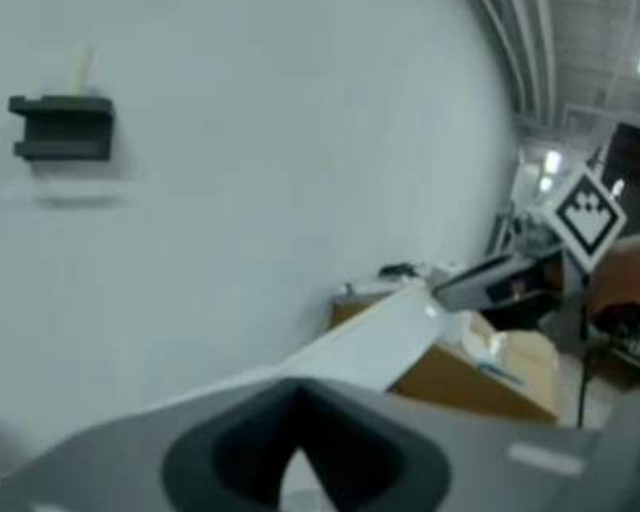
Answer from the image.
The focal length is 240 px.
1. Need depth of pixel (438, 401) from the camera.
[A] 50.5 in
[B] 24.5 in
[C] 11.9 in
B
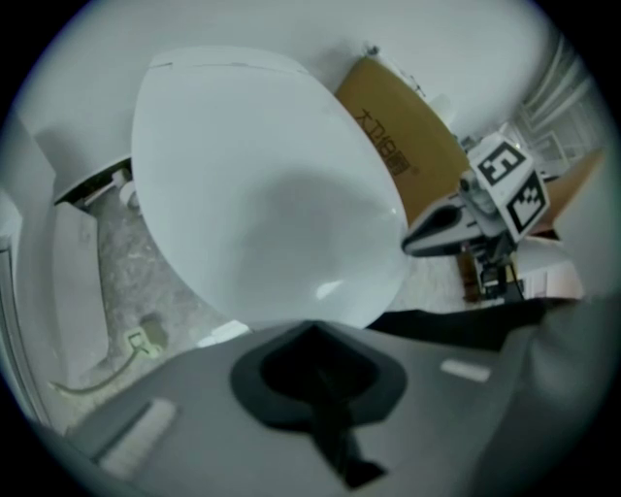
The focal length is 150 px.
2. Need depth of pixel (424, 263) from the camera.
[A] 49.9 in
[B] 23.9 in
A
